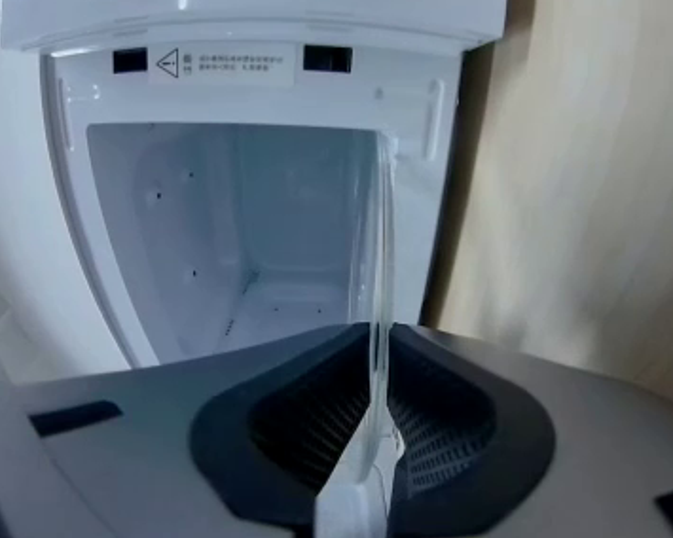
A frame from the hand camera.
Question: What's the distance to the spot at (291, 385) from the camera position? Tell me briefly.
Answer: The camera is 3.1 inches from the spot at (291, 385).

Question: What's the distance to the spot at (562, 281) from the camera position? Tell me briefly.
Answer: The camera is 3.5 inches from the spot at (562, 281).

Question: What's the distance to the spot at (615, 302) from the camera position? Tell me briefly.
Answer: The camera is 2.6 inches from the spot at (615, 302).

